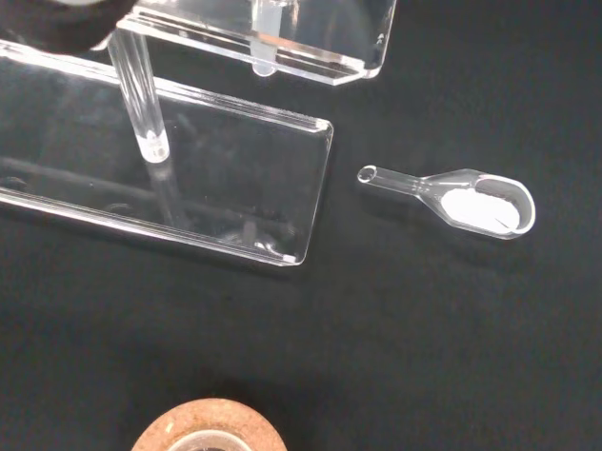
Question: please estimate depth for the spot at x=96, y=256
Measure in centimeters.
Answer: ~31.9 cm

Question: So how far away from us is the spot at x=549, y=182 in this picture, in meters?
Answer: ~0.367 m

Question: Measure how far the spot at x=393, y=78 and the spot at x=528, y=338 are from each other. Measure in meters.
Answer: ~0.180 m

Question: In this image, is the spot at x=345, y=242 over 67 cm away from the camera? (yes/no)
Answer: no

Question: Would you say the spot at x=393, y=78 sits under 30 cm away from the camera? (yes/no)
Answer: no

